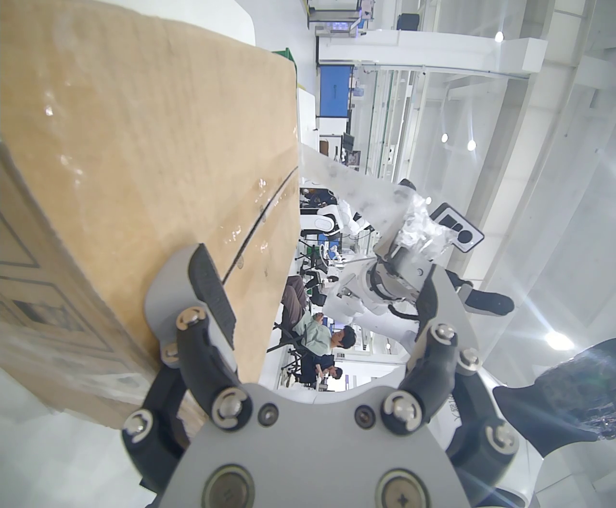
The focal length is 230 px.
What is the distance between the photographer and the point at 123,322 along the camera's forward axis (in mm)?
71

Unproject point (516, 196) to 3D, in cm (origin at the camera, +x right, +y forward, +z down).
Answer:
(398.5, 434.3, -112.9)

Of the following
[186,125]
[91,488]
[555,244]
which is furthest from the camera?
[555,244]

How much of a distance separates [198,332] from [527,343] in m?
6.460

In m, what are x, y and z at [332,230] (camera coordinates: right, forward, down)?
(0.174, 2.167, -0.222)

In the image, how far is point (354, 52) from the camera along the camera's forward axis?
4258mm

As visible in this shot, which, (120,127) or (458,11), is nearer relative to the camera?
(120,127)

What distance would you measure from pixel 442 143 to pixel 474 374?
7048 mm

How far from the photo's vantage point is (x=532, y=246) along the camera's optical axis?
429.9cm

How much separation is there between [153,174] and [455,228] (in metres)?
0.327

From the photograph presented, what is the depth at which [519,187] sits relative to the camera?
426.3 centimetres

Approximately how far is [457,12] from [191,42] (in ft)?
22.000

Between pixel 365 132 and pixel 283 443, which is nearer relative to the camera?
pixel 283 443

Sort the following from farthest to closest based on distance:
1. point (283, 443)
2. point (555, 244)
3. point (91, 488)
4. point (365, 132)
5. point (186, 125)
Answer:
point (365, 132) > point (555, 244) > point (91, 488) > point (186, 125) > point (283, 443)

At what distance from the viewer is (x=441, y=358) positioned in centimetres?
7.0

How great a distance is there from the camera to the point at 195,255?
95 mm

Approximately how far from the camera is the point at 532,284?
4.323 meters

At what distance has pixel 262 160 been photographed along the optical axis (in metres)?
0.191

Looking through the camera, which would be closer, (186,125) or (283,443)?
(283,443)

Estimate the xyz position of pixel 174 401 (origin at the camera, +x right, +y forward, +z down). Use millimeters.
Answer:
(-47, 75, 50)

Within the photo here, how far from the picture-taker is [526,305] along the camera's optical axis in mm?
4488

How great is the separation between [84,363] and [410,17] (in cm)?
642.5

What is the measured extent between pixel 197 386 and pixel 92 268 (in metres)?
0.044
